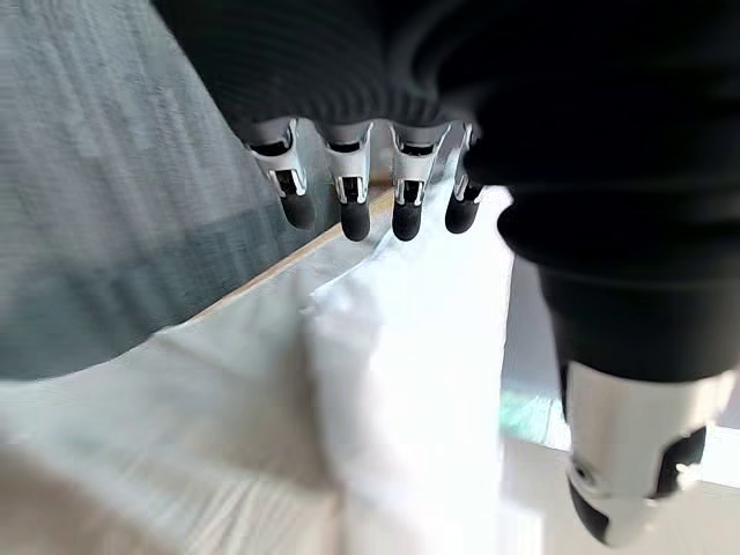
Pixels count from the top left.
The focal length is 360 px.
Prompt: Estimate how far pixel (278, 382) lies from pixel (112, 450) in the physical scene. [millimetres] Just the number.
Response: 152

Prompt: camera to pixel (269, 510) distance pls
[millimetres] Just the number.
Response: 291

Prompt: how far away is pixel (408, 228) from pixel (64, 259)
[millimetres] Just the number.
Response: 652

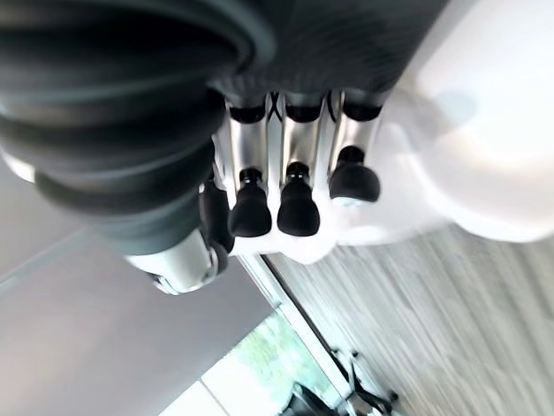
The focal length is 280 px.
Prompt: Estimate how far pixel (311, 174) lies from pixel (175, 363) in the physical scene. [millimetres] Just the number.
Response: 1289

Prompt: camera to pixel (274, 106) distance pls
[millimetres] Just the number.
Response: 128

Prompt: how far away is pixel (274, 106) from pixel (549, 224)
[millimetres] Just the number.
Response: 165

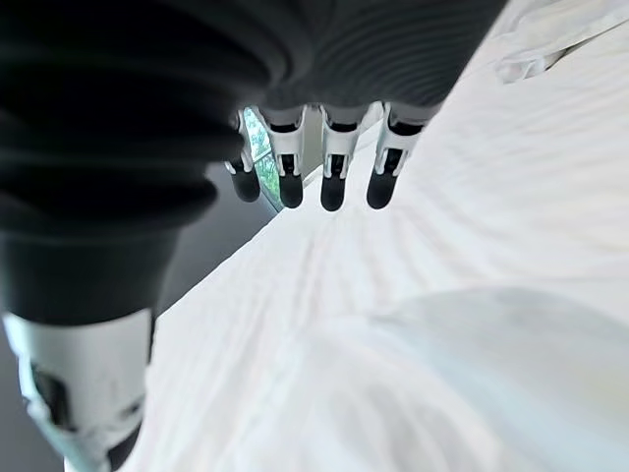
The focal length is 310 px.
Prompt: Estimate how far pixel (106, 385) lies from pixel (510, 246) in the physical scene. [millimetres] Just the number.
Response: 396

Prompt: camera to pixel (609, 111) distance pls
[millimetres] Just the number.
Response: 420

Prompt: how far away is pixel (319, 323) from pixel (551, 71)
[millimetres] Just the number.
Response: 664

